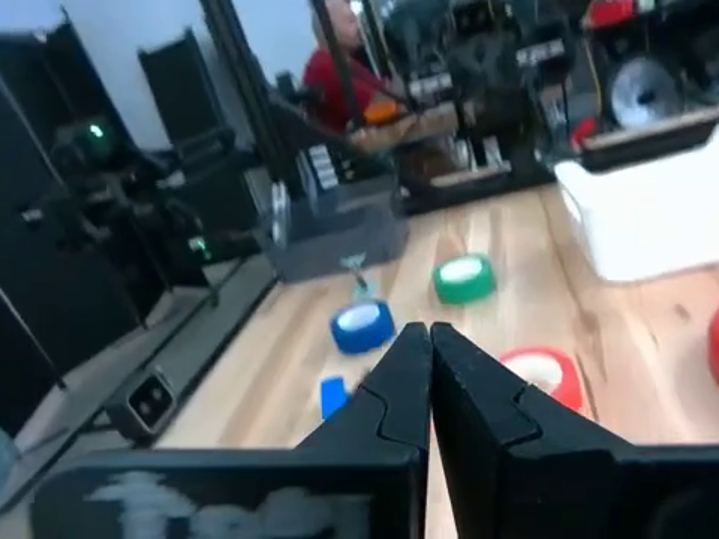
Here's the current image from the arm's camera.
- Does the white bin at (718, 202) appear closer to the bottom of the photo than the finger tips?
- no
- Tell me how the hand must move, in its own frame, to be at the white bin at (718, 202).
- right: 250 mm, down: 33 mm, forward: 285 mm
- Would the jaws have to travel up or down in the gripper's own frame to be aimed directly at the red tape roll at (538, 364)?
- down
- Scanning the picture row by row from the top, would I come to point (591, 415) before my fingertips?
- no
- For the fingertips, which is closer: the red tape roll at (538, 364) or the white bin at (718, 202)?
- the red tape roll
